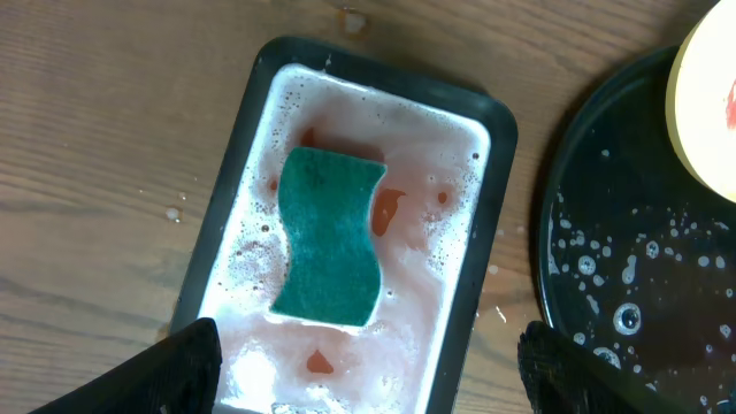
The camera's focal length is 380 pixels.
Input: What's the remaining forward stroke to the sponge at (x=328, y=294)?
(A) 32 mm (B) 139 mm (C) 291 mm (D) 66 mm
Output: B
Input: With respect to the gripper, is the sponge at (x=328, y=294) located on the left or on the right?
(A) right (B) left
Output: B
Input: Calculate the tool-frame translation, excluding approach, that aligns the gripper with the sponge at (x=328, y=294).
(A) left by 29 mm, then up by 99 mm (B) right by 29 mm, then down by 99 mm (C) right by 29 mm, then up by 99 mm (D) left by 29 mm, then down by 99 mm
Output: D
